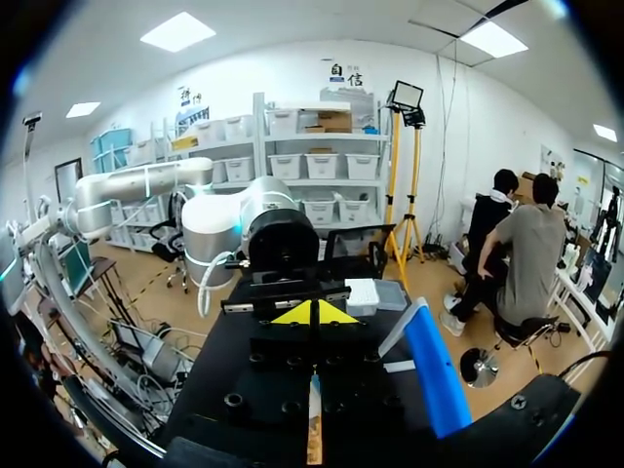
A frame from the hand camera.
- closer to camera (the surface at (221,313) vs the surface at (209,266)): The surface at (209,266).
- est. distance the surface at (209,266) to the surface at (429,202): 2.6m.
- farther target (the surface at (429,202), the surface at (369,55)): The surface at (429,202).
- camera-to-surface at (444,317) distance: 1.4m.
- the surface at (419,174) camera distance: 2.2m.
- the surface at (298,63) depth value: 1.8m.
